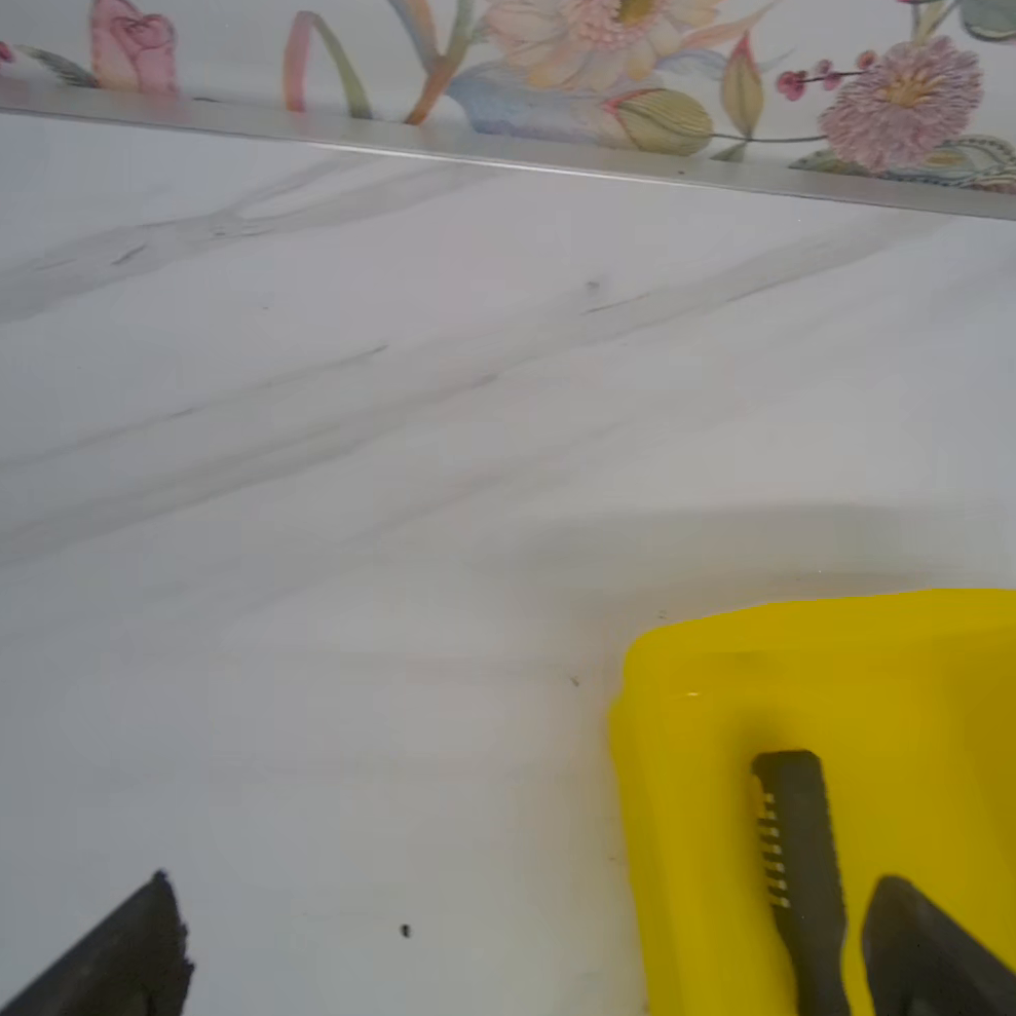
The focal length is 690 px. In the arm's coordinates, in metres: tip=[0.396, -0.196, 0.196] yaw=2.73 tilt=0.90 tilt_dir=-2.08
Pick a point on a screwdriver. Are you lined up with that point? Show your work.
Screwdriver: at (794, 817)
Where the gripper would land, going straight down: (460, 889)
Offset right in the picture ≈ 0.122 m
Offset up in the picture ≈ 0.023 m
Picture right, in the arm's axes = (cos(yaw), sin(yaw)) = (cos(2.73), sin(2.73)) = (-0.916, 0.400)
Picture up, in the arm's axes = (-sin(yaw), cos(yaw)) = (-0.400, -0.916)
Move = offset right × picture right + offset up × picture up = 0.122 × (-0.916, 0.400) + 0.023 × (-0.400, -0.916) = (-0.121, 0.028) m
Target = tip + move = (0.396, -0.196) + (-0.121, 0.028) = (0.275, -0.168) m
Distance to move = √((-0.121)² + 0.028²) = 0.124 m
Lined up (within 0.02 m)? 0.124 ≥ 0.02, so no
